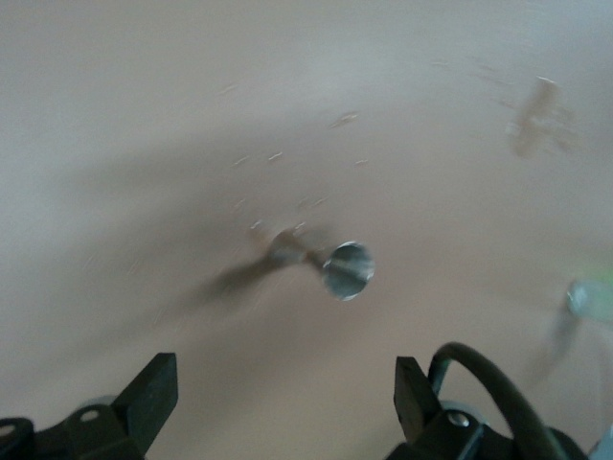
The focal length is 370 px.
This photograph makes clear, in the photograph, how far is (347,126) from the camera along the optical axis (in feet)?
1.401

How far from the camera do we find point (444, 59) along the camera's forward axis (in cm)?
48.4

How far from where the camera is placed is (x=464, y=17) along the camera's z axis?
0.490 metres

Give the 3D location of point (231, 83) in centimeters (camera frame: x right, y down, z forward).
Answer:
(-7.6, -14.6, 35.9)

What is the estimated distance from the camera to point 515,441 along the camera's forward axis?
9.5 centimetres

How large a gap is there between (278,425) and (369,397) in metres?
0.134

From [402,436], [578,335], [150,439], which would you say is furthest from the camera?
[578,335]

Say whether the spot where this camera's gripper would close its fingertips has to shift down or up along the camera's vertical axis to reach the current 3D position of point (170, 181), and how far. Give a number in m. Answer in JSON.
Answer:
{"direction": "up", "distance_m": 0.111}

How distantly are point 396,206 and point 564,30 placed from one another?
43.7 centimetres

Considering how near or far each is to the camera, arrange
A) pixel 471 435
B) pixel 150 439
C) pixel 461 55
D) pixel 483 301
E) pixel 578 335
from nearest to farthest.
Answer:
pixel 471 435, pixel 150 439, pixel 461 55, pixel 483 301, pixel 578 335

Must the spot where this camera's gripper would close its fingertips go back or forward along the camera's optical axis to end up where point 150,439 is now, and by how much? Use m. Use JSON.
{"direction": "back", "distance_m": 0.038}

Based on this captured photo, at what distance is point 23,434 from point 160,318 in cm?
27.1

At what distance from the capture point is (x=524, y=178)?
23.55 inches

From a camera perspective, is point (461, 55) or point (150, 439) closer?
point (150, 439)

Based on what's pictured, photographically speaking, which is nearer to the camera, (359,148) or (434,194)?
(359,148)

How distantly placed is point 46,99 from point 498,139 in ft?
1.838

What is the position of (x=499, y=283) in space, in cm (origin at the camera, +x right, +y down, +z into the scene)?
(31.0, 8.0, 60.3)

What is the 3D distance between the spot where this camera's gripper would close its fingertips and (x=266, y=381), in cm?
28.1

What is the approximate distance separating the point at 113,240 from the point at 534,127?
2.053 feet

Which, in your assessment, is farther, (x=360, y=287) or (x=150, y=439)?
(x=360, y=287)

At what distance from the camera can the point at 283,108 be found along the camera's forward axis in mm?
388

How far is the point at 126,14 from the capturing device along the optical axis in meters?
0.311

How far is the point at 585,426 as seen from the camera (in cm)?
81.5

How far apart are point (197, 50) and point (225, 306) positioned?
249mm

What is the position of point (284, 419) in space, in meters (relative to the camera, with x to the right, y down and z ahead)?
(-0.029, 0.220, 0.439)

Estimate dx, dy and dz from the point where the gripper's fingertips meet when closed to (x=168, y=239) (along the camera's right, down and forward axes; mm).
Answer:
(-123, -58, 186)

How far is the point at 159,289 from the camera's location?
352 millimetres
